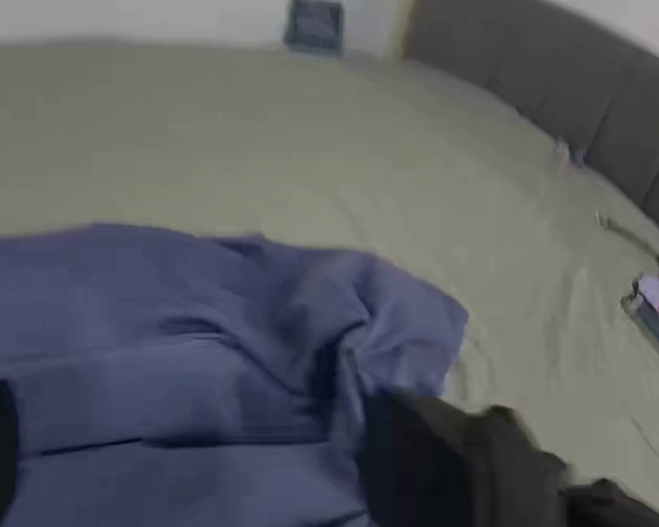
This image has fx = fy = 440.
In this photo, of pixel (x=342, y=154) and pixel (x=456, y=64), the more distant one is pixel (x=456, y=64).
Along the camera's viewing axis, pixel (x=83, y=178) is 37.5 cm out.
Between pixel (x=502, y=270) and pixel (x=8, y=173), the one that lies farther from the camera is pixel (x=502, y=270).
In camera coordinates, pixel (x=12, y=40) has a depth of 66.0 cm.
As the crow flies, pixel (x=456, y=64) to pixel (x=579, y=163) is 43.3 cm.
